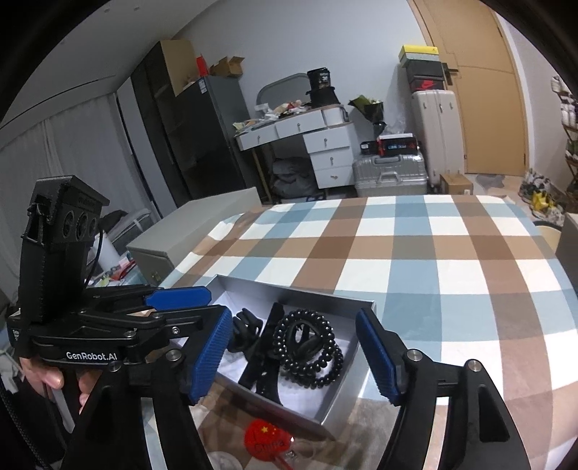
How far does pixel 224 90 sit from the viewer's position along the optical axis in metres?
1.645

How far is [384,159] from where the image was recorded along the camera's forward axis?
46.73 inches

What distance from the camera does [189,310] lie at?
4.94 inches

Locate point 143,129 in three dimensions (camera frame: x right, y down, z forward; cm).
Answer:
(-195.8, -157.0, 207.1)

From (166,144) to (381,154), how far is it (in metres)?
2.342

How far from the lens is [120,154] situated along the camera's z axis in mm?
2300

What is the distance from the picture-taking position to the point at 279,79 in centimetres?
165.7

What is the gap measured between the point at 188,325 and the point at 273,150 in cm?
225.0

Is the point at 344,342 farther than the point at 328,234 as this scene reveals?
No

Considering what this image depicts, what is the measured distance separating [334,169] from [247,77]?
1.405m

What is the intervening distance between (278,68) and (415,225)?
2.148 m

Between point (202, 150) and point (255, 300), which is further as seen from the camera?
point (202, 150)

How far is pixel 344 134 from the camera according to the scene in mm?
1416

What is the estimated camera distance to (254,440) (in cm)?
12.9

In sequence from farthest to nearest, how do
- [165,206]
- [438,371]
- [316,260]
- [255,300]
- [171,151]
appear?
[165,206] > [171,151] > [316,260] > [255,300] > [438,371]

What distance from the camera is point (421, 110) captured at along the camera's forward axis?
3.412ft

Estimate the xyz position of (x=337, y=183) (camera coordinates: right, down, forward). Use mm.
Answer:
(332, -533, 1670)

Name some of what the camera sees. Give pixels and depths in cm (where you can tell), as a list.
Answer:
- black beaded bracelet (318,347)
- round red badge (267,439): 12.8 cm
- shallow grey box (288,292): 20.0 cm
